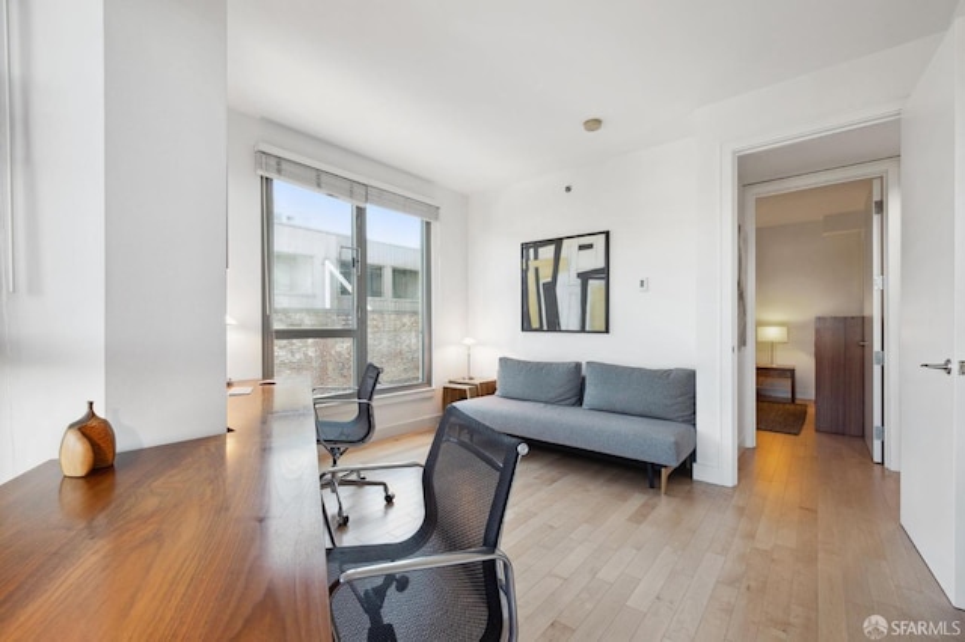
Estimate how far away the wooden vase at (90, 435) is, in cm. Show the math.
Edges: (87, 401), (87, 475)
True size ≈ 19.1 cm
Size in pixels = 475 − 401 = 74 px
Focal length ≈ 420 px
Distance = focal length × true size / size in pixels = 420 × 19.1 / 74 = 108.4 cm
